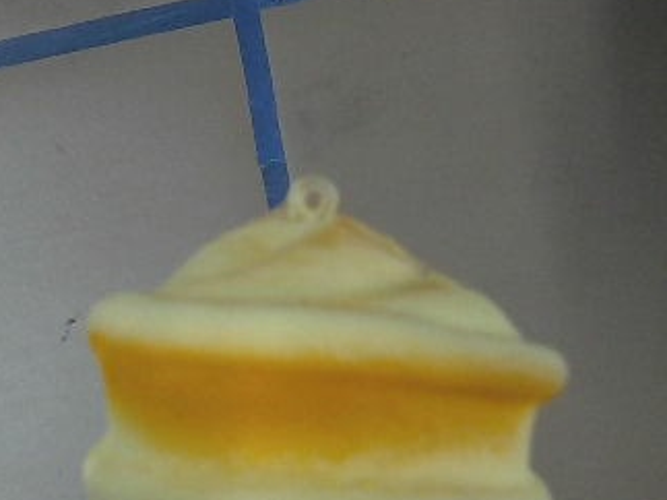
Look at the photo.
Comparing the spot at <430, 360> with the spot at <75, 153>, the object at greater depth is the spot at <75, 153>.
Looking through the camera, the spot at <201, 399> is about 10.4 centimetres away.
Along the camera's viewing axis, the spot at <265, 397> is 10.2 centimetres out.
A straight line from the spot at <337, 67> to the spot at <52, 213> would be 12.5 centimetres long.
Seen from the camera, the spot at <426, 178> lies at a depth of 37.8 centimetres.
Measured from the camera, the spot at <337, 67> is 36.7 centimetres away.
